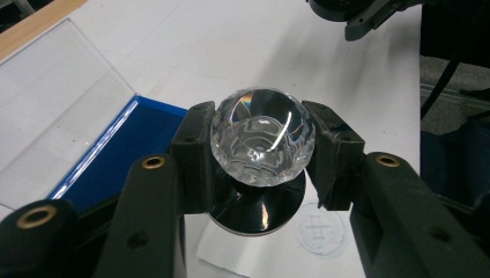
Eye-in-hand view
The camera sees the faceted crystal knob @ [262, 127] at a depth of 8.4 centimetres.
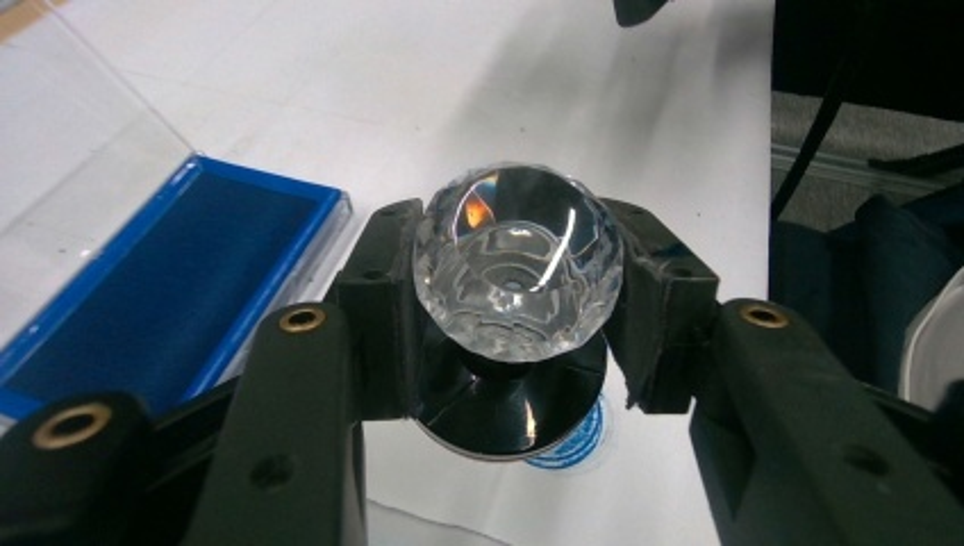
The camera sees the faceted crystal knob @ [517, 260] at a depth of 7.6 centimetres.
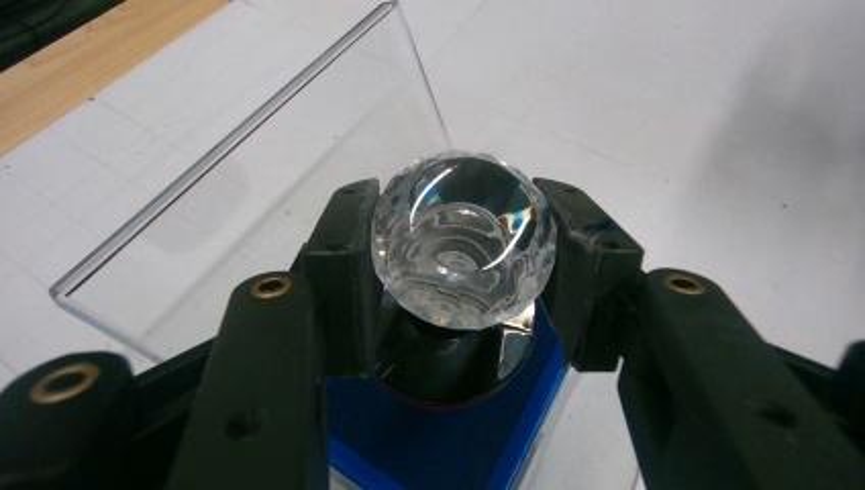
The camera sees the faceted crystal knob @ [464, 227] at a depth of 8.1 centimetres.
